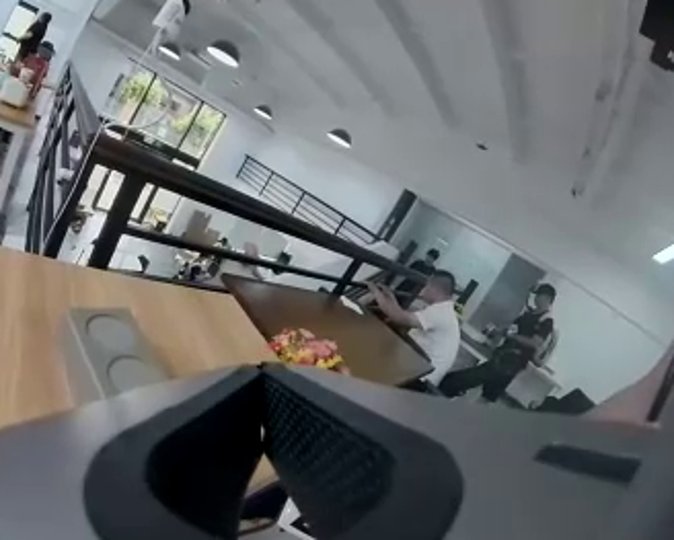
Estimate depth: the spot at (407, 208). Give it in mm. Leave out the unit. 6287
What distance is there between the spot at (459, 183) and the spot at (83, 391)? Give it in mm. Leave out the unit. 6163
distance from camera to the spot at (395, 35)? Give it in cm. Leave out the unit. 333.2
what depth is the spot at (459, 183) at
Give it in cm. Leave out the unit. 564.6
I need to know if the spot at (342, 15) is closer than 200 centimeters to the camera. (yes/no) No.
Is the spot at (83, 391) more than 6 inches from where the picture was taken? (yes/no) Yes.
